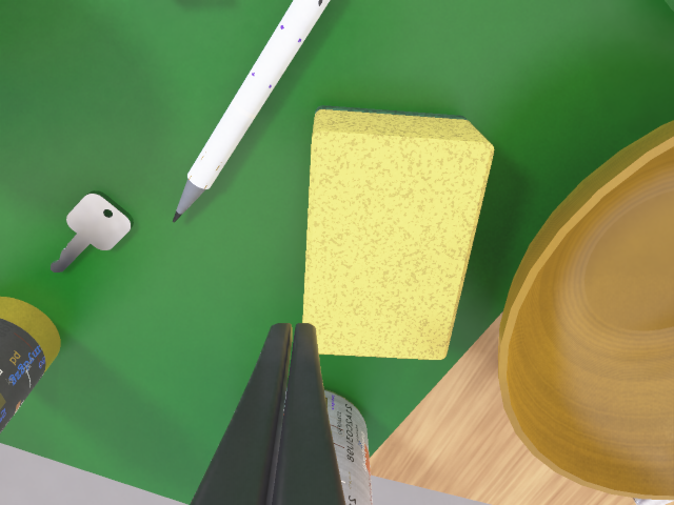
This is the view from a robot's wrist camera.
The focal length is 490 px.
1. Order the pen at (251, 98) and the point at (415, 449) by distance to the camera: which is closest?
pen at (251, 98)
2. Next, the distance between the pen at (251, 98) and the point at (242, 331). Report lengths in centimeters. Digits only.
11.8
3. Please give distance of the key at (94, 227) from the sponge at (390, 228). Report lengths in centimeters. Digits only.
13.1
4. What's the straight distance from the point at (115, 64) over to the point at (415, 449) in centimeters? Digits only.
25.2
